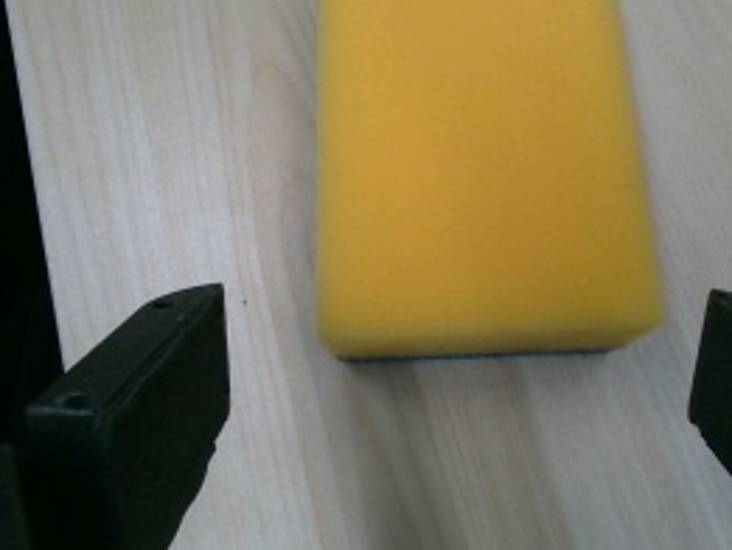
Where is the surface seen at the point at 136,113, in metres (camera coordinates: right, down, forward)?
(-0.065, -0.046, 0.176)

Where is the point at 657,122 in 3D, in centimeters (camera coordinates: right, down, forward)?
(8.0, -4.2, 16.3)

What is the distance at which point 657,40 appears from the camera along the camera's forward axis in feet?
0.554

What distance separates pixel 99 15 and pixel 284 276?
100 mm

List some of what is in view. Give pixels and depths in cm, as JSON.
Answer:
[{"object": "sponge", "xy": [486, 133], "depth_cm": 12.9}]

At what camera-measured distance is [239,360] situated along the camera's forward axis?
0.156 meters

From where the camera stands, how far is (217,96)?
0.575ft

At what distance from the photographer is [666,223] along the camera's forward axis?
0.155 m

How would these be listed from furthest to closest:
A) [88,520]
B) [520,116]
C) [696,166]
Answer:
[696,166]
[520,116]
[88,520]

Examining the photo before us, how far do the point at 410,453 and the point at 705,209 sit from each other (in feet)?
0.326

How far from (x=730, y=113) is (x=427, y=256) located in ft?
0.341

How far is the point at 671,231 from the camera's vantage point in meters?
0.155

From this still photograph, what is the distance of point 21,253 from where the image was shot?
269 millimetres

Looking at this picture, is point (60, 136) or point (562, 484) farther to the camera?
point (60, 136)

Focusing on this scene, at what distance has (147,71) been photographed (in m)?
0.179

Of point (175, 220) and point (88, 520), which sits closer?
point (88, 520)

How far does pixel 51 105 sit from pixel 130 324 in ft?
0.402

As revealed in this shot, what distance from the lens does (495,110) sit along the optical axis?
0.130 metres
